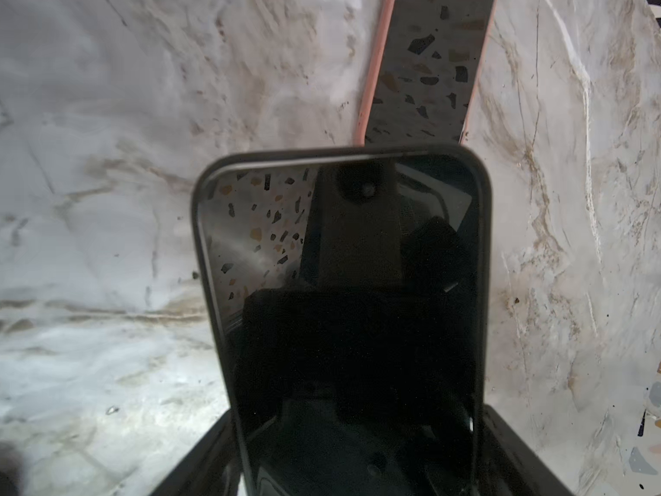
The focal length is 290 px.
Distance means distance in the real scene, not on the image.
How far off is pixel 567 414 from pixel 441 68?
38.4 centimetres

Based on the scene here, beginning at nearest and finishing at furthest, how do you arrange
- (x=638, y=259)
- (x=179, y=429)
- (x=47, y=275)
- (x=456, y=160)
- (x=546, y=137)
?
(x=456, y=160) < (x=47, y=275) < (x=179, y=429) < (x=546, y=137) < (x=638, y=259)

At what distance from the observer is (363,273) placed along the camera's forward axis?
0.07 m

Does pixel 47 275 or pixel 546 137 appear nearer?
pixel 47 275

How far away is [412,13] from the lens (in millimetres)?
167

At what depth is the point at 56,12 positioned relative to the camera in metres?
0.12

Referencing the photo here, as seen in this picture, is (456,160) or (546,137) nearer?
(456,160)

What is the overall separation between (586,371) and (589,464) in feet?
0.49

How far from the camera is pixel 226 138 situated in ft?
0.48

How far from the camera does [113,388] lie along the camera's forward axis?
0.14m

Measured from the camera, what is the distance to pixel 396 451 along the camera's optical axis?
0.08 metres

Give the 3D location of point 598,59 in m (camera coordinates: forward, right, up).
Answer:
(0.258, 0.250, 0.163)

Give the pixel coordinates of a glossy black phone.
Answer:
(349, 324)

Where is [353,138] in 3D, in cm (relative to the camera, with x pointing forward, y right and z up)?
(17.2, 1.4, 5.9)

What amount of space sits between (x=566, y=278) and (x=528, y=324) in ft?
0.22

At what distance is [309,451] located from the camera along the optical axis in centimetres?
8.5

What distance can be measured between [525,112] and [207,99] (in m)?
0.23

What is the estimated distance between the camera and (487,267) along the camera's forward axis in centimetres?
7.1
